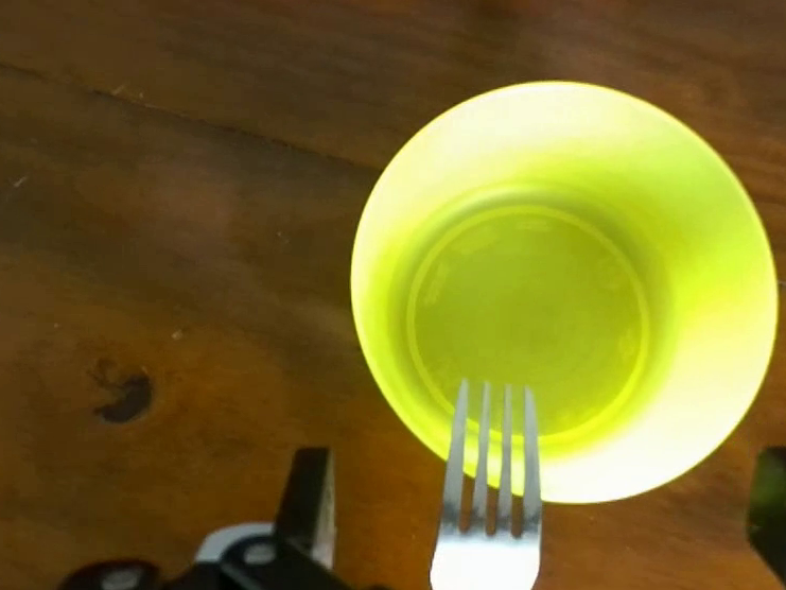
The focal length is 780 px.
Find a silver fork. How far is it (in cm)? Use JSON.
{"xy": [486, 568], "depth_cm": 20.3}
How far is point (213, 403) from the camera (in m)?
0.25
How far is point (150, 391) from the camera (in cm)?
25.1
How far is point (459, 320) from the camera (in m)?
0.26
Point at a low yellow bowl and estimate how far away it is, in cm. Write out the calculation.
Position in the image: (702, 340)
Endpoints: (365, 204), (766, 373)
Size in pixels = sqrt((766 - 365)^2 + (373 - 204)^2) = 435 px
True size ≈ 12.0 cm
Distance = focal length * true size / size in pixels = 780 * 12.0 / 435 = 21.5 cm
